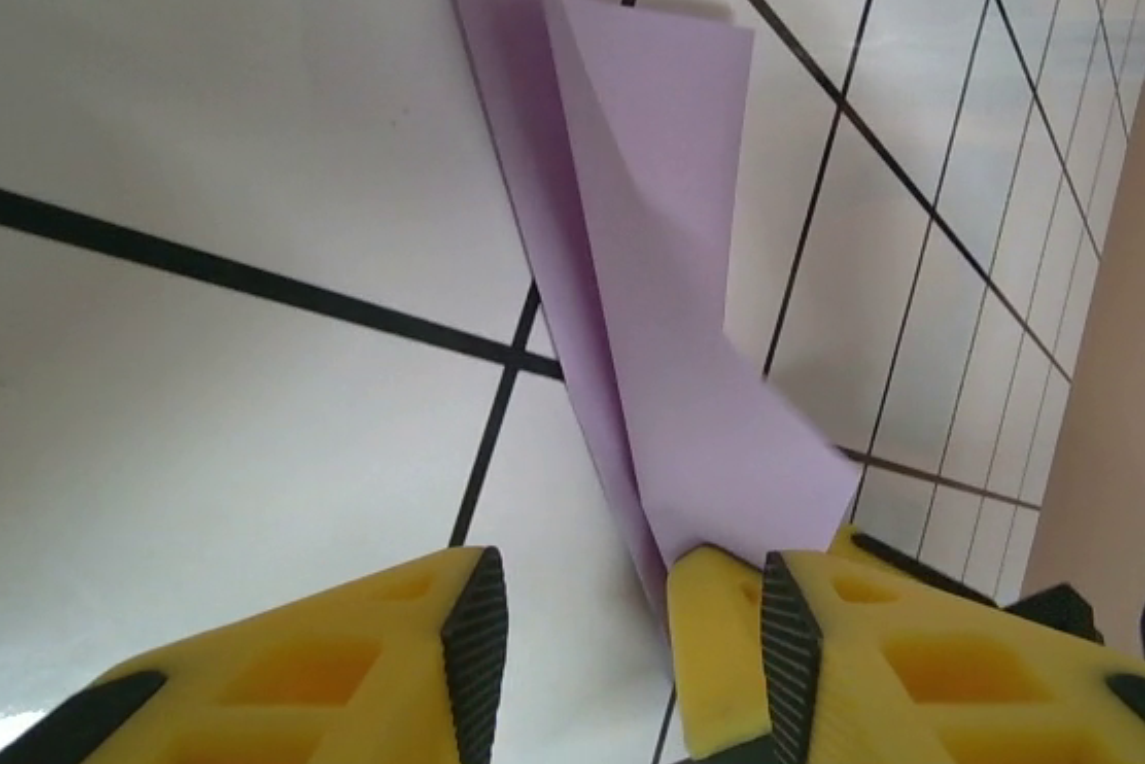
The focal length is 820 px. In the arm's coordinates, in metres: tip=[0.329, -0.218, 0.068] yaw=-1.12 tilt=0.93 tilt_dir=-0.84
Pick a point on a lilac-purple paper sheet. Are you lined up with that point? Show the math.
Lilac-purple paper sheet: at (614, 103)
Spot straight below the gripper: (339, 451)
Offset right in the image: about 0.066 m
Offset up in the image: about 0.053 m
Image right, in the arm's axes = (cos(yaw), sin(yaw)) = (cos(-1.12), sin(-1.12)) = (0.436, -0.900)
Image up, in the arm's axes = (-sin(yaw), cos(yaw)) = (0.900, 0.436)
Move = offset right * image right + offset up * image up = 0.066 * (0.436, -0.900) + 0.053 * (0.900, 0.436) = (0.076, -0.036) m
Target = tip + move = (0.329, -0.218) + (0.076, -0.036) = (0.405, -0.254) m
Distance to move = sqrt(0.076^2 + (-0.036)^2) = 0.084 m
Lined up (within 0.02 m)? 0.084 >= 0.02, so no
